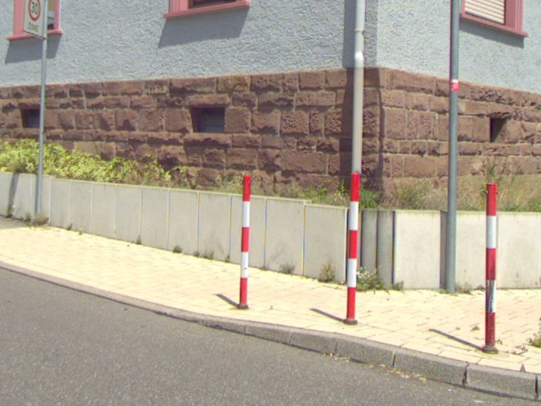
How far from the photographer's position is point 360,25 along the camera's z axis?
8150 mm

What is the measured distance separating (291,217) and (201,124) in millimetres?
2737

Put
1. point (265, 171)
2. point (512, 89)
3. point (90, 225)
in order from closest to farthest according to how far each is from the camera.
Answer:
point (265, 171) → point (90, 225) → point (512, 89)

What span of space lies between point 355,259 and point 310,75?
2.35 m

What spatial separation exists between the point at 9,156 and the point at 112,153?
7.33 feet

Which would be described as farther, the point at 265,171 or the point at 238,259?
the point at 265,171

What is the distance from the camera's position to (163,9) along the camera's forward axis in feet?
33.6

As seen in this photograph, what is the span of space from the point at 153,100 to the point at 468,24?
4121 mm

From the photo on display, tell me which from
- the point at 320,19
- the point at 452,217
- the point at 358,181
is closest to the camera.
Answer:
the point at 452,217

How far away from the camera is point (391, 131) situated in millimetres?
8297

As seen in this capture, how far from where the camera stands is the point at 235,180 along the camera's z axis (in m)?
9.11

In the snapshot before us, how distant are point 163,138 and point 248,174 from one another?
177 centimetres

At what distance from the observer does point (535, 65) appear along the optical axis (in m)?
11.4

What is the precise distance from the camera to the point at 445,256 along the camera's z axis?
736 centimetres

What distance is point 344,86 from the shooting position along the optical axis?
8406 mm

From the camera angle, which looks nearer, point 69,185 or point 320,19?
point 320,19

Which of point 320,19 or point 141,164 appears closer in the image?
point 320,19

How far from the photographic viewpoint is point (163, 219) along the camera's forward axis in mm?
9042

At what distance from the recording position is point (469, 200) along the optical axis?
795cm

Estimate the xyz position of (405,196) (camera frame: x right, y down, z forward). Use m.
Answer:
(1.38, -0.07, 8.24)

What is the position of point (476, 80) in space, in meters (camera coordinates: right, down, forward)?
(2.53, -1.47, 9.86)

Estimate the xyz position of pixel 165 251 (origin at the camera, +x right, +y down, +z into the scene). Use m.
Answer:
(-1.21, 0.53, 8.80)

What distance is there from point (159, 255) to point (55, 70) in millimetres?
4835
